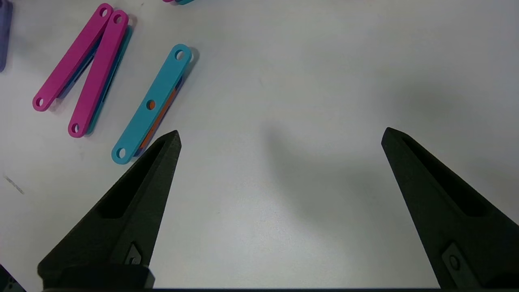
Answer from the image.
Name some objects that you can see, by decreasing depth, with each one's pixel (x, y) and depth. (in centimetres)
teal plastic strip: [90, 56]; 26.4 cm
teal plastic strip: [128, 33]; 25.7 cm
magenta plastic strip: [94, 29]; 25.5 cm
magenta plastic strip: [112, 38]; 24.8 cm
teal plastic strip: [170, 74]; 22.7 cm

